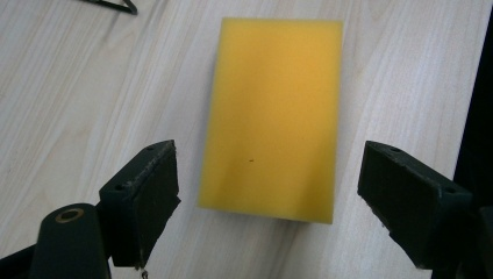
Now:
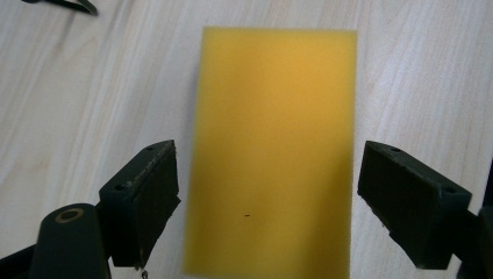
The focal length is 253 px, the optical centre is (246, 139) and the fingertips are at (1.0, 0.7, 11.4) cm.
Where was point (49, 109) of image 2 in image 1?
[93, 88]
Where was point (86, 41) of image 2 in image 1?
[127, 34]
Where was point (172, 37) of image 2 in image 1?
[196, 32]
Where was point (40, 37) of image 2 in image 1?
[90, 31]
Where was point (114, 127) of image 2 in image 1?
[145, 102]
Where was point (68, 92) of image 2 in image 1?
[109, 74]
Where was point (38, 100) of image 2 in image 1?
[86, 80]
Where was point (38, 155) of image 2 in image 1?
[82, 123]
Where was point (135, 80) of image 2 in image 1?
[164, 65]
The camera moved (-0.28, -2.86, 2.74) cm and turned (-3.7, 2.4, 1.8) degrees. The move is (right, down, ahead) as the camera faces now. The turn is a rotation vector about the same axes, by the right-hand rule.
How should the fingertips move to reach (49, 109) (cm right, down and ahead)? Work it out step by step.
Match in image 1: (93, 88)
Lens distortion: small
With the camera's turn undone = (93, 88) rotated by (3.7, -2.4, -1.8) degrees = (74, 74)
Parallax in y = 74 − 109 = -35 px
Pixels from centre = 74 − 139 = -65 px
Depth = (focal length × move down − pixels from centre × move ahead) ÷ parallax = (253 × (-2.86) − (-65) × 2.74) ÷ (-35) = (-723.58 − (-178.1)) ÷ (-35) = -545.48 ÷ (-35) = 15.6 cm
Right of the camera ≈ -12.3 cm
Down from the camera ≈ -1.9 cm
Offset = (right, down, depth) − fingertips = (-12.3, -1.9, 15.6) − (1.0, 0.7, 11.4) = (-13.3, -2.6, 4.2) cm
Between the fingers? no
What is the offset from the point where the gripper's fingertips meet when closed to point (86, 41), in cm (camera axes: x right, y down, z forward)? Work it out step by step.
Match in image 1: (127, 34)
Lens distortion: small
With the camera's turn undone = (127, 34) rotated by (3.7, -2.4, -1.8) degrees = (106, 16)
Parallax in y = 16 − 41 = -25 px
Pixels from centre = 16 − 139 = -123 px
Depth = (focal length × move down − pixels from centre × move ahead) ÷ parallax = (253 × (-2.86) − (-123) × 2.74) ÷ (-25) = (-723.58 − (-337.02)) ÷ (-25) = -386.56 ÷ (-25) = 15.5 cm
Right of the camera = (x − centre x) × depth ÷ focal length = (86 − 246) × 15.5 ÷ 253 = -9.8 cm
Down from the camera = (y − centre y) × depth ÷ focal length = (41 − 139) × 15.5 ÷ 253 = -6.0 cm
Offset = (right, down, depth) − fingertips = (-9.8, -6.0, 15.5) − (1.0, 0.7, 11.4) = (-10.8, -6.7, 4.1) cm
Between the fingers? no
